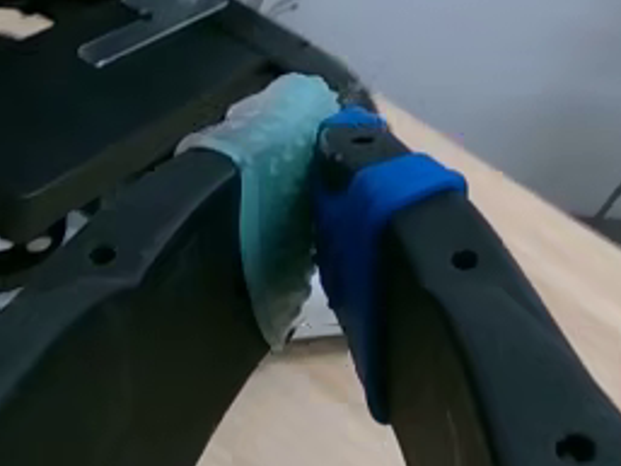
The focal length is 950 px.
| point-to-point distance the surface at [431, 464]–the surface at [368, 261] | 0.9 inches |
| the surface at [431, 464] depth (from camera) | 3.5 inches |
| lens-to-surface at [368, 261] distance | 4.0 inches |
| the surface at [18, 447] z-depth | 2.9 inches |
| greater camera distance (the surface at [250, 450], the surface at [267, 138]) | The surface at [250, 450] |
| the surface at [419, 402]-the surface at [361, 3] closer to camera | The surface at [419, 402] |
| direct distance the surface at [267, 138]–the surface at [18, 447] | 2.1 inches |
